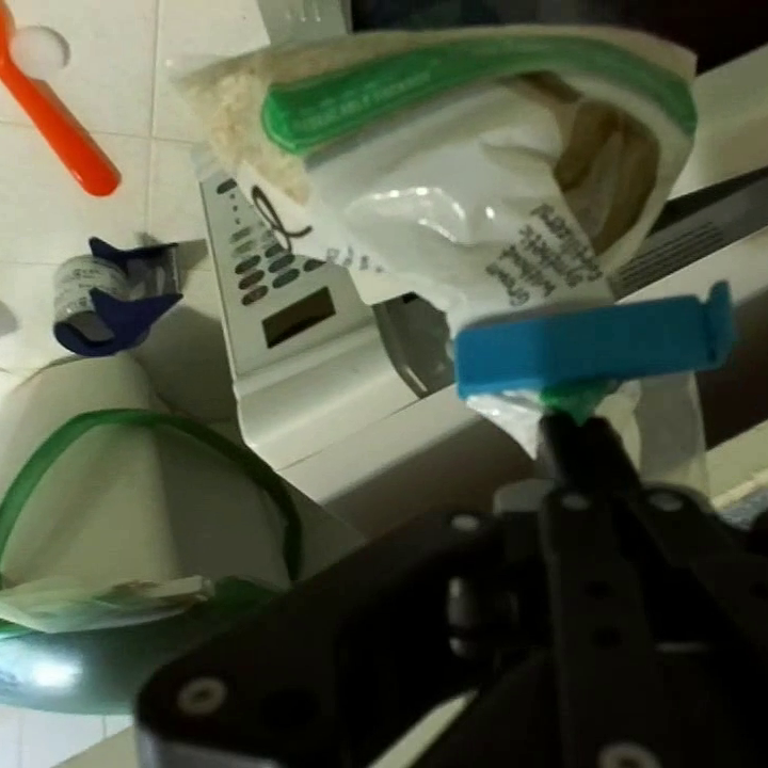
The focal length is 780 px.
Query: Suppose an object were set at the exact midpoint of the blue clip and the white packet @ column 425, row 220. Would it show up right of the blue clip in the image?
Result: no
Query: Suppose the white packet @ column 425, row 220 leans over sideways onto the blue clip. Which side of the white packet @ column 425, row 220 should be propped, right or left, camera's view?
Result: right
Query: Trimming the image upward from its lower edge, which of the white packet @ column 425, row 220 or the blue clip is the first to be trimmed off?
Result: the blue clip
